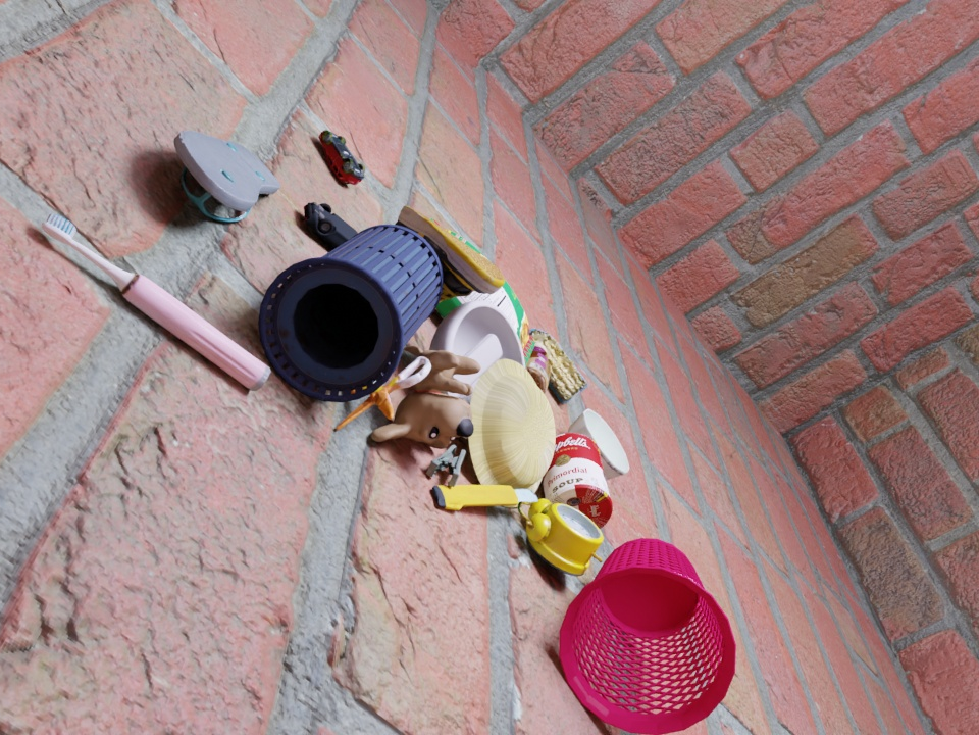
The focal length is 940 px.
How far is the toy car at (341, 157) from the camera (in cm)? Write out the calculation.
Edge pixels: (321, 132), (358, 183)
True size across the view ≈ 9.1 cm
Size in pixels = √((358 - 321)² + (183 - 132)²) = 63 px
Depth = focal length × true size / size in pixels = 940 × 9.1 / 63 = 135.8 cm
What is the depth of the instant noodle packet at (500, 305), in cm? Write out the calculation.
Edge pixels: (443, 228), (526, 364)
True size across the view ≈ 23.3 cm
Size in pixels = √((526 - 443)² + (364 - 228)²) = 159 px
Depth = focal length × true size / size in pixels = 940 × 23.3 / 159 = 137.7 cm
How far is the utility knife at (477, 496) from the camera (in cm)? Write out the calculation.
Edge pixels: (433, 498), (536, 496)
True size across the view ≈ 11.9 cm
Size in pixels = √((536 - 433)² + (498 - 496)²) = 103 px
Depth = focal length × true size / size in pixels = 940 × 11.9 / 103 = 108.6 cm
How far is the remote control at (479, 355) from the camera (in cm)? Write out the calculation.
Edge pixels: (497, 336), (449, 396)
True size across the view ≈ 9.0 cm
Size in pixels = √((497 - 449)² + (396 - 336)²) = 77 px
Depth = focal length × true size / size in pixels = 940 × 9.0 / 77 = 109.9 cm
